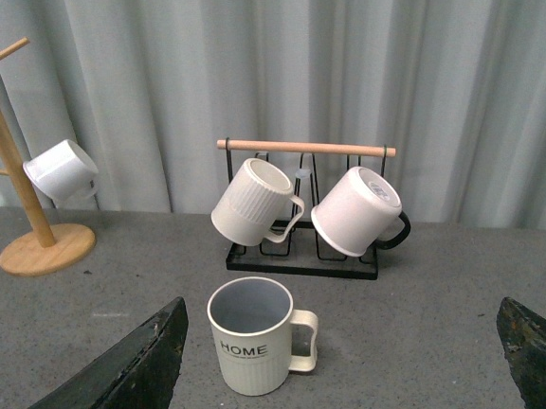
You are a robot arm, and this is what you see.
Does the cup near (251, 312) measure less than 60 mm from side to side? Yes or no?
Answer:
no
